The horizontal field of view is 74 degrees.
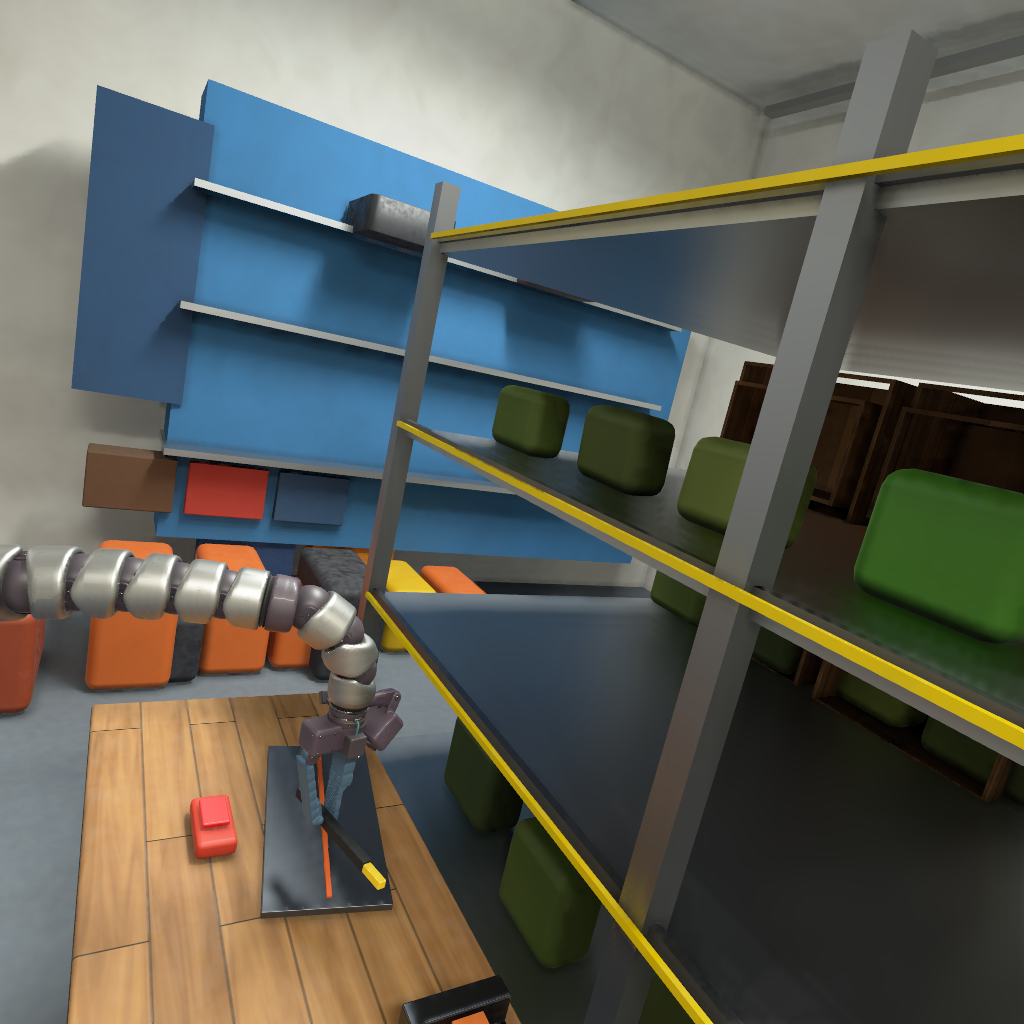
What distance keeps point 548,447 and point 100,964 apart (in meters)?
1.578

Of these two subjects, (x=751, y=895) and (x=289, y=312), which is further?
(x=289, y=312)

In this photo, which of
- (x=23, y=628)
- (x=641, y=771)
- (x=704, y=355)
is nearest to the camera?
(x=641, y=771)

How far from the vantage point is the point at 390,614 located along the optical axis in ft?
7.040

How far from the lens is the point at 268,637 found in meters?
3.472

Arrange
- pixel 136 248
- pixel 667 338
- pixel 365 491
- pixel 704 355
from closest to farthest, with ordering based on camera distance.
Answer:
pixel 136 248 → pixel 365 491 → pixel 667 338 → pixel 704 355

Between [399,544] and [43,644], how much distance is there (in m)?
2.007

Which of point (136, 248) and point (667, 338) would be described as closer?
point (136, 248)

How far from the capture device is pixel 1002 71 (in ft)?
13.954

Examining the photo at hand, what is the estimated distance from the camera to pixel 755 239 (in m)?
1.144

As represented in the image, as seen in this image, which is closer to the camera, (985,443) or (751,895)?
(751,895)

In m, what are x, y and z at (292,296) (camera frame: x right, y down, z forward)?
(-1.218, -1.196, 3.784)

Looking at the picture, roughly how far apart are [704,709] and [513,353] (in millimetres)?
3778

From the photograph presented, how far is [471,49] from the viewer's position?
4515mm

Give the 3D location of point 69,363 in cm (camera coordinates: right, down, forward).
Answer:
(-256.1, -86.0, 394.8)

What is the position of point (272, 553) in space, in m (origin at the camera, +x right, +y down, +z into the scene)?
(-1.461, 0.253, 4.160)

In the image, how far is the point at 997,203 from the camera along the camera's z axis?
2.529ft

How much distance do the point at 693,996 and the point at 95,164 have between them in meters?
3.903

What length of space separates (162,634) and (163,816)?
78.23 inches

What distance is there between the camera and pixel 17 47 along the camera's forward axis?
3.471 m

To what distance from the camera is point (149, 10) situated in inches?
144.76

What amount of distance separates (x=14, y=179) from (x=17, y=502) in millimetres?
1774

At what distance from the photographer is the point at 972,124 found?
438.0 cm
